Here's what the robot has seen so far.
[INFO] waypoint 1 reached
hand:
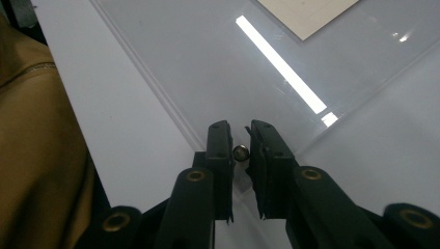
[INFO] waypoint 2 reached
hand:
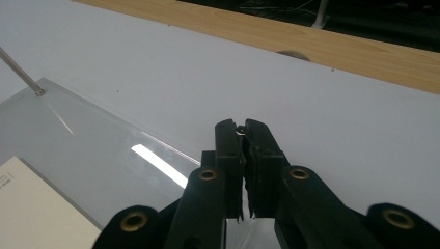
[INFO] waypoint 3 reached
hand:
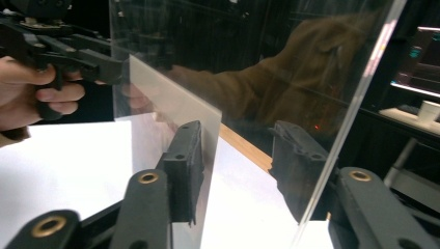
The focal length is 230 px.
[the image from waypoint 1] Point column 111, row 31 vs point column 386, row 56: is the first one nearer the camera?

nope

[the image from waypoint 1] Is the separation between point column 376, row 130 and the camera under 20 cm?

yep

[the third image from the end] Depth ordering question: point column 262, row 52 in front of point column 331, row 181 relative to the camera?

nope

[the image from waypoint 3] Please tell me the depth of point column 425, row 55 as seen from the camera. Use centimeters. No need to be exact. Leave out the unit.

125

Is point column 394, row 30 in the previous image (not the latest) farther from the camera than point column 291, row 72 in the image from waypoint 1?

yep

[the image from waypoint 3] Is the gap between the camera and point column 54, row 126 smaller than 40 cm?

nope

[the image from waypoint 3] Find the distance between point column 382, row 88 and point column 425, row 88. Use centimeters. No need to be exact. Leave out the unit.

21

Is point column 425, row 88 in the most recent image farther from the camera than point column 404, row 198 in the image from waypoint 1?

yep

